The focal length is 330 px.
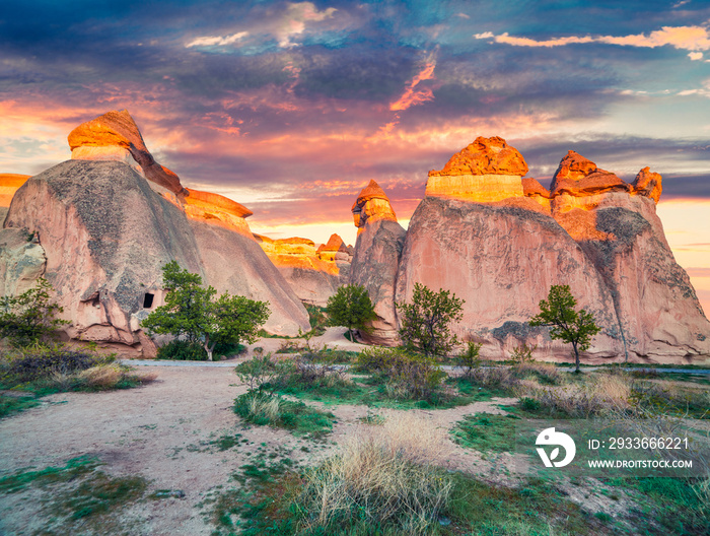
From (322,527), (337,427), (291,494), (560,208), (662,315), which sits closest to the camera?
(322,527)

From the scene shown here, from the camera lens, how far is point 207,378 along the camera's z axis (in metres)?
9.96

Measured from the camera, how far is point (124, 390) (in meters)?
7.67

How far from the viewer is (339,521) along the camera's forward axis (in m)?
3.05

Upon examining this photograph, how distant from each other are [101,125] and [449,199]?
933 inches

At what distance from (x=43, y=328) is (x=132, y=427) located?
13933mm

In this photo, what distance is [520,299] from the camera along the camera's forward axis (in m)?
21.4

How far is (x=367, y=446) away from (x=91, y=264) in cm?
1797

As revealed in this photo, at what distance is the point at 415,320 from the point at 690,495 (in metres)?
11.5

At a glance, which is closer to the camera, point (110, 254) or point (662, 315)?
point (110, 254)

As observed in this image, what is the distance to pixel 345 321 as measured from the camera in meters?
23.7

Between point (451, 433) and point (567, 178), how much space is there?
27.7 metres

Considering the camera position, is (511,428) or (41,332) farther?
(41,332)

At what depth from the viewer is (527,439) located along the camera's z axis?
5633mm

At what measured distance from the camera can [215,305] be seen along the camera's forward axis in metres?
15.6

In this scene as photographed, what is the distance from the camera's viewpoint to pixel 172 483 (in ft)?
11.5

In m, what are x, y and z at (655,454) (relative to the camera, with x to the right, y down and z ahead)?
(4.14, 2.56, 4.50)

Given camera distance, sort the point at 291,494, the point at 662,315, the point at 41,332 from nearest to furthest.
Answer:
1. the point at 291,494
2. the point at 41,332
3. the point at 662,315

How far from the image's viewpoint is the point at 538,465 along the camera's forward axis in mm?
4645

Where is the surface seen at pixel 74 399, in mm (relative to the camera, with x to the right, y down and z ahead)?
(-5636, 2640, 6570)

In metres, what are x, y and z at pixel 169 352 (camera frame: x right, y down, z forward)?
(-8.35, 3.82, 14.75)

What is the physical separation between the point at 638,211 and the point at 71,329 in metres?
36.3
